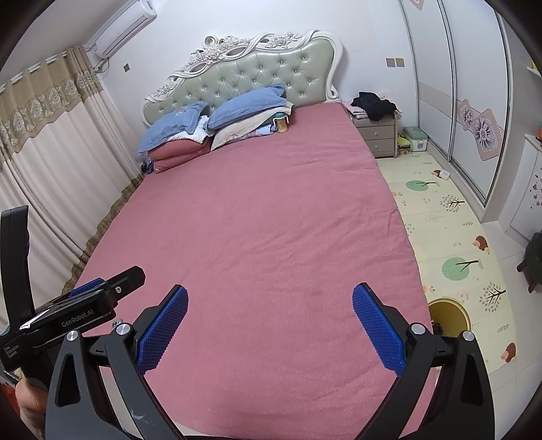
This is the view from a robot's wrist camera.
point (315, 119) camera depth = 1.37 m.
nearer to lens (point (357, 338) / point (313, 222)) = Point (357, 338).
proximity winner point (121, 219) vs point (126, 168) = Point (121, 219).
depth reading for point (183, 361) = 0.49 m.
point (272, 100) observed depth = 1.32 m.
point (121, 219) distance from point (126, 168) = 0.99 m.
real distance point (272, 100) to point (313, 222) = 1.11 m.
